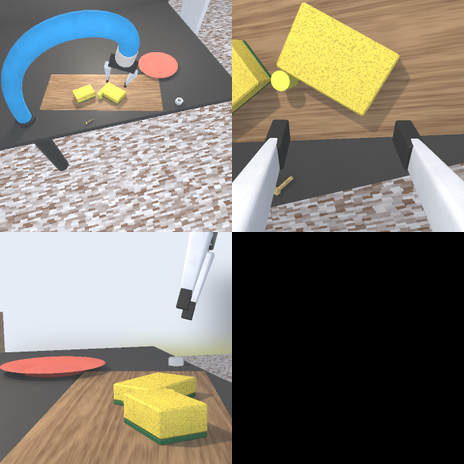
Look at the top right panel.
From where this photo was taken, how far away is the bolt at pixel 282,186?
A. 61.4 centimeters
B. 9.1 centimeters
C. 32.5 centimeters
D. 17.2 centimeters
C
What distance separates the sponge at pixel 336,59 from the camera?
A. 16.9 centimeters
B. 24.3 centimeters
B
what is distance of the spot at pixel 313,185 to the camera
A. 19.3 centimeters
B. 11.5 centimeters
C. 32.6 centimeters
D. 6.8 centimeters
C
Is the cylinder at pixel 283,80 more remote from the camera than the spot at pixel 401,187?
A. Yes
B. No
B
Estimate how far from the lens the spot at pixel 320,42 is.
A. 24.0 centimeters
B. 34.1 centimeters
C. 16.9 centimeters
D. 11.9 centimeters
A
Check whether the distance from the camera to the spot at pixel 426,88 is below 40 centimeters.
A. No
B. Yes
B
